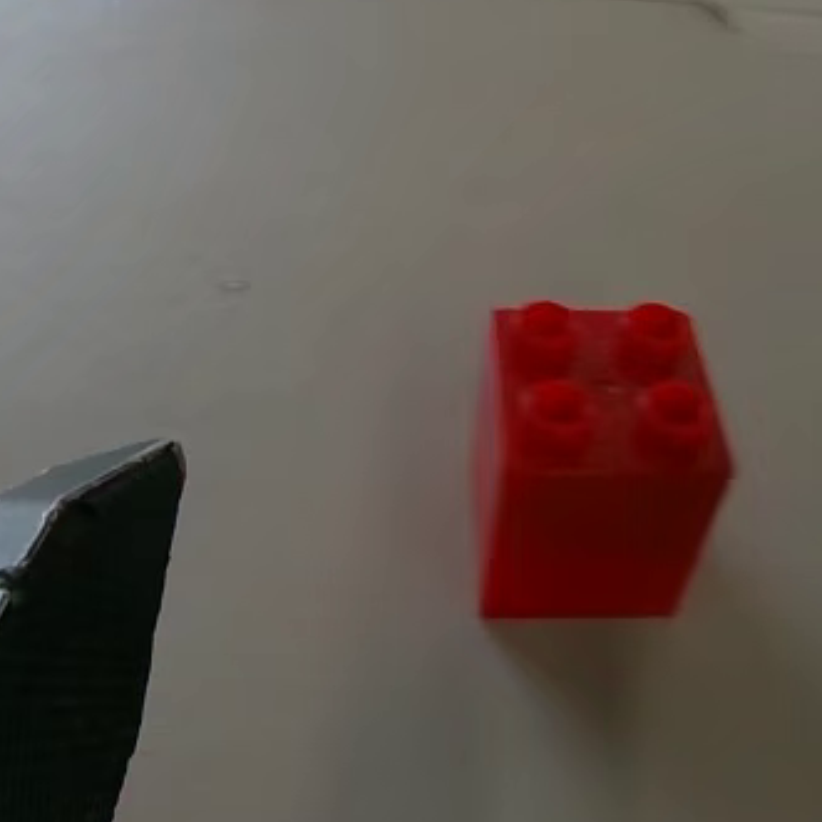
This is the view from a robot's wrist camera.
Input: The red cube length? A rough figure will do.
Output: About 5 centimeters.
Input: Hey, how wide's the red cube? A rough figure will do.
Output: I'd say 3 centimeters.
